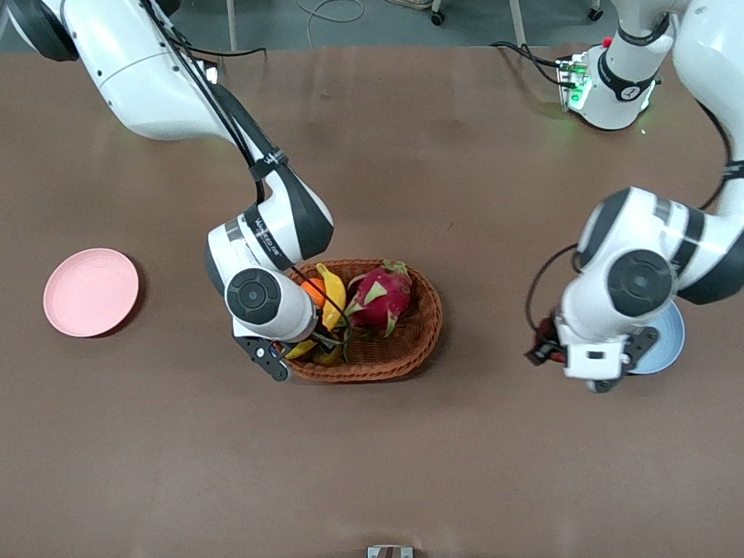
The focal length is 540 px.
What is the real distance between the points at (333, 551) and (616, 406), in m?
0.596
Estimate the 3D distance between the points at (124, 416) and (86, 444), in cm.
8.4
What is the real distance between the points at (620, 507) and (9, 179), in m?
1.480
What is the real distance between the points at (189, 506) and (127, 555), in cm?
12.8
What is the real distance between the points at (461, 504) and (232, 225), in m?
0.647
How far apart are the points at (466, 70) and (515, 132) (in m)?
0.210
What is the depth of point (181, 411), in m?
1.062
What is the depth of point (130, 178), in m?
1.254
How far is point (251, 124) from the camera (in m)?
0.688
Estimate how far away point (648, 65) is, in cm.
109.9
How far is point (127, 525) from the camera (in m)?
0.989
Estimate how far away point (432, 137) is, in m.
1.276
